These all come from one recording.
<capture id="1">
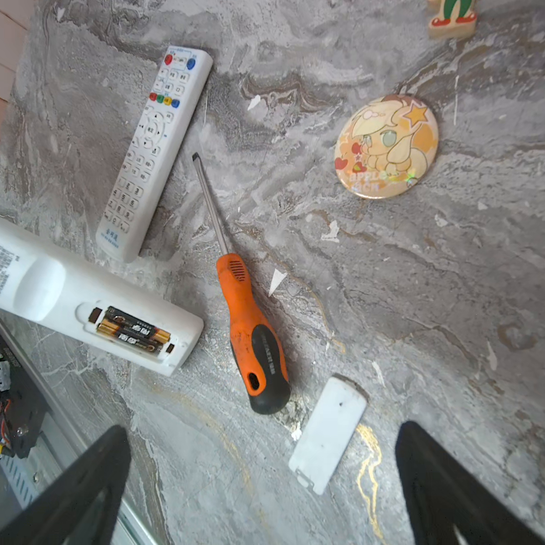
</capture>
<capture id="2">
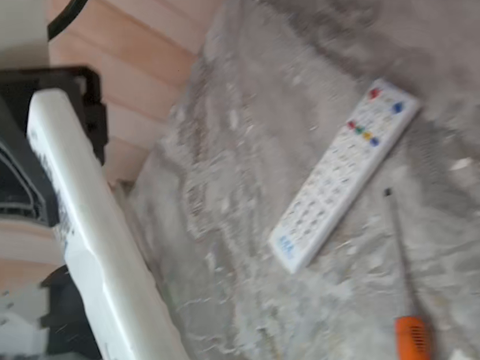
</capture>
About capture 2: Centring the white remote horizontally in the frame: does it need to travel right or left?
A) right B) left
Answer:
B
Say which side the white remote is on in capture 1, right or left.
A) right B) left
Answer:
B
